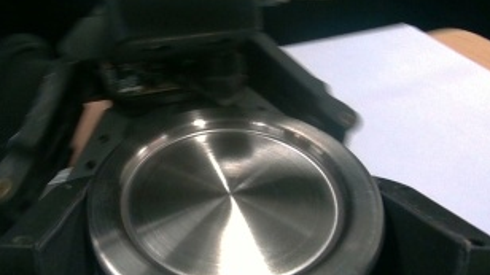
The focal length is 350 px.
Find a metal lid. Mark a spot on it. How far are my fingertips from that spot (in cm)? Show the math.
Where the fingertips would meet: pixel (224, 196), depth ≈ 11.2 cm
Metal lid: pixel (236, 207), depth ≈ 7.6 cm
Forward = object depth - fingertip depth = 7.6 - 11.2 = -3.6 cm
Right of the fingertips ≈ 0.0 cm
Down from the fingertips ≈ 0.0 cm
Distance = sqrt(forward^2 + right^2 + down^2) = sqrt((-3.6)^2 + 0.0^2 + 0.0^2) = 3.6 cm
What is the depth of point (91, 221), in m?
0.073
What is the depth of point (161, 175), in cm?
8.1
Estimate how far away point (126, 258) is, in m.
0.067
